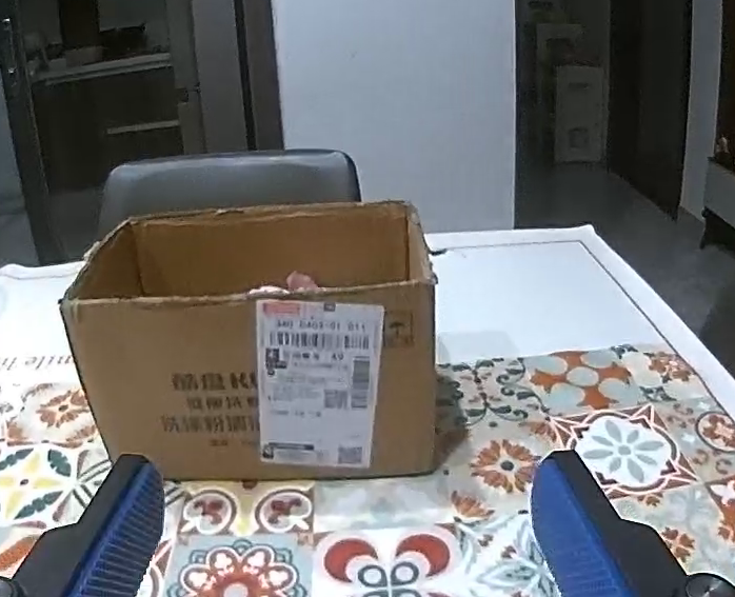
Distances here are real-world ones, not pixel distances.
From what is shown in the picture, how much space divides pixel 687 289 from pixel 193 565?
2230mm

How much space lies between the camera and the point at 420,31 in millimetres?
1457

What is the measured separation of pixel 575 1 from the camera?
131.29 inches

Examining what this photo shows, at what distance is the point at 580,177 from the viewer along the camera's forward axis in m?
3.412

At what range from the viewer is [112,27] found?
337.0cm

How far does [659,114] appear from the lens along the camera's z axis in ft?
9.506

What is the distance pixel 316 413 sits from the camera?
0.407m

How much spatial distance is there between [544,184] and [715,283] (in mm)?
1284

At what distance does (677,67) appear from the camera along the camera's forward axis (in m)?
2.627

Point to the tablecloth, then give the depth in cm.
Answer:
(230, 584), 35.7 cm

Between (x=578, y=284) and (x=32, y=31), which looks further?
(x=32, y=31)

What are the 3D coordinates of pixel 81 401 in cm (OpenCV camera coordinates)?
(-25.3, 9.2, 53.2)

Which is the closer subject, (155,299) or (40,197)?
(155,299)

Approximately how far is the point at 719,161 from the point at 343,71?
165.8 cm

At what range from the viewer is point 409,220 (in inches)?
18.56

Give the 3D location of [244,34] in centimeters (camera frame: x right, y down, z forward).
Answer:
(-29.4, -63.9, 146.2)

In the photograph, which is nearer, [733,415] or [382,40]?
[733,415]

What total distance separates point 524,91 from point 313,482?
3.442 m
